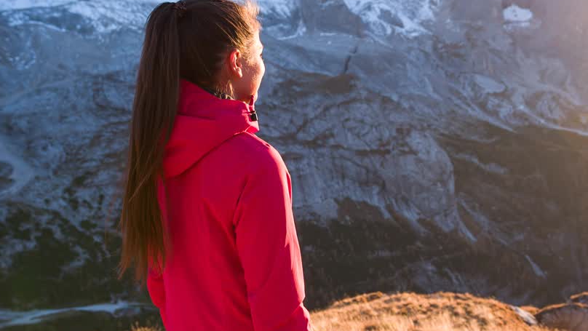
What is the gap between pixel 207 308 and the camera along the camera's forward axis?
1845 mm

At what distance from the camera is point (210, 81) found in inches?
77.4

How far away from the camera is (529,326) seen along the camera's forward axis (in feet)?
34.5

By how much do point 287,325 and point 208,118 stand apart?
768 millimetres

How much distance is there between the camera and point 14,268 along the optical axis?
61.5m

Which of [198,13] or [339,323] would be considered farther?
[339,323]

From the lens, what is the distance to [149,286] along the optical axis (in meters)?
2.29

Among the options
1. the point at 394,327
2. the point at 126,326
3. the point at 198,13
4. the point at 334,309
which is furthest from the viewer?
the point at 126,326

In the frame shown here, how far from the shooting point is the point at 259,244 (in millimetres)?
1639

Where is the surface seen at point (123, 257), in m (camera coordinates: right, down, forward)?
(-0.74, 0.41, 2.27)

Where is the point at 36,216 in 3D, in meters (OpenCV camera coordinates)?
(-33.75, 7.02, 71.05)

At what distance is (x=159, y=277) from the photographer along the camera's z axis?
233 centimetres

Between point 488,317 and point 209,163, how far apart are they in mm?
10547

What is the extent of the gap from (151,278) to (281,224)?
3.07 ft

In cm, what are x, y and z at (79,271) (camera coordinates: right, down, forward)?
(-2576, 1313, 6384)

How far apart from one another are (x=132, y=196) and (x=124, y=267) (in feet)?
1.71

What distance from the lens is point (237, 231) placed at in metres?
1.68

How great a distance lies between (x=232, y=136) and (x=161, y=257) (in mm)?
608

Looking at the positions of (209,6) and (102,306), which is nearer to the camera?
(209,6)

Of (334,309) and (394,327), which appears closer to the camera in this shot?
(394,327)

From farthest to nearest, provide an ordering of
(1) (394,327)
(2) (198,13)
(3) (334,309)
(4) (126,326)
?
1. (4) (126,326)
2. (3) (334,309)
3. (1) (394,327)
4. (2) (198,13)

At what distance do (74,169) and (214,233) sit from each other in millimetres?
87562

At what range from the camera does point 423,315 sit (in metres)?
11.0
